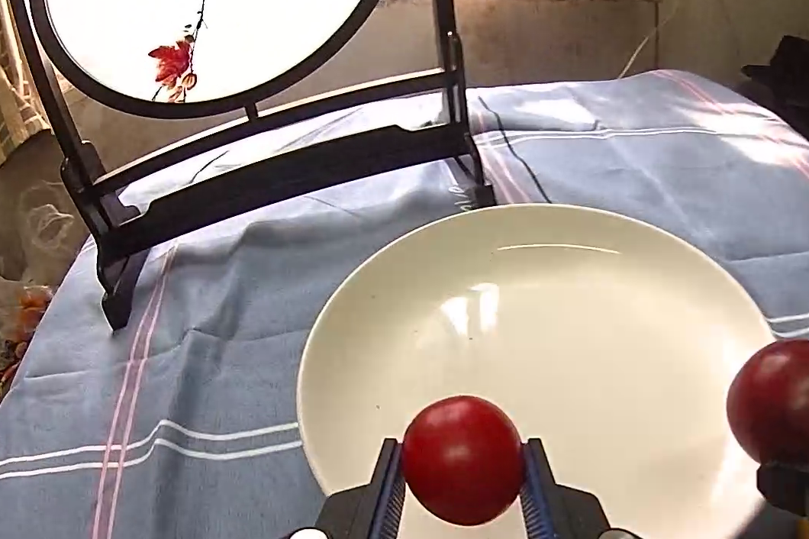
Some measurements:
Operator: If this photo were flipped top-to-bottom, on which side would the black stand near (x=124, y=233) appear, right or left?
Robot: left
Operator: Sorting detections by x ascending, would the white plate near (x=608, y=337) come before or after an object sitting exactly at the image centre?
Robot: after
